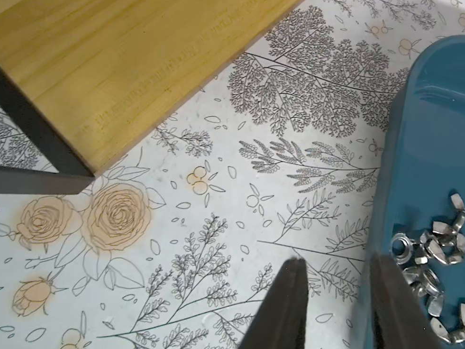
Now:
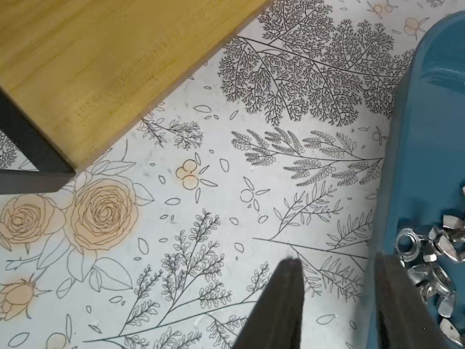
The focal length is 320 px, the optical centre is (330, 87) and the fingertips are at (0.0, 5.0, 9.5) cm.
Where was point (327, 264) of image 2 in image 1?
[326, 266]
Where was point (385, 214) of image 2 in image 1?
[380, 220]
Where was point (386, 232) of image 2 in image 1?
[383, 233]
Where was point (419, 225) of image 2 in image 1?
[411, 231]
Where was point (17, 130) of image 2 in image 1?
[40, 135]
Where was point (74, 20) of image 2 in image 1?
[96, 35]
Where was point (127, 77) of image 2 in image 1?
[144, 88]
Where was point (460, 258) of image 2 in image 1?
[448, 261]
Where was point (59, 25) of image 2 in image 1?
[82, 39]
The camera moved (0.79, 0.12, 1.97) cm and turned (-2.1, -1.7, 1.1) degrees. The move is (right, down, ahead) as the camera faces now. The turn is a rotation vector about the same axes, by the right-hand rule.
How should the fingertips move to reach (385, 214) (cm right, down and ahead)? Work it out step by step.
In image 1: (380, 220)
Lens distortion: small, but non-square pixels can throw off triangulation
Depth ≈ 17.3 cm
Right of the camera ≈ 2.9 cm
Down from the camera ≈ 6.4 cm
From the fingertips = (right, down, depth) − fingertips = (2.9, 6.4, 17.3) − (0.0, 5.0, 9.5) = (2.9, 1.4, 7.8) cm
If I closed now, would that point be between the fingertips? no
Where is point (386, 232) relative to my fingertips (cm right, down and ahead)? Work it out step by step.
In image 1: (383, 233)
Lens distortion: small, but non-square pixels can throw off triangulation
Depth ≈ 16.4 cm
Right of the camera ≈ 2.9 cm
Down from the camera ≈ 7.0 cm
From the fingertips = (right, down, depth) − fingertips = (2.9, 7.0, 16.4) − (0.0, 5.0, 9.5) = (2.9, 2.0, 6.9) cm
If I closed now, would that point be between the fingertips? no
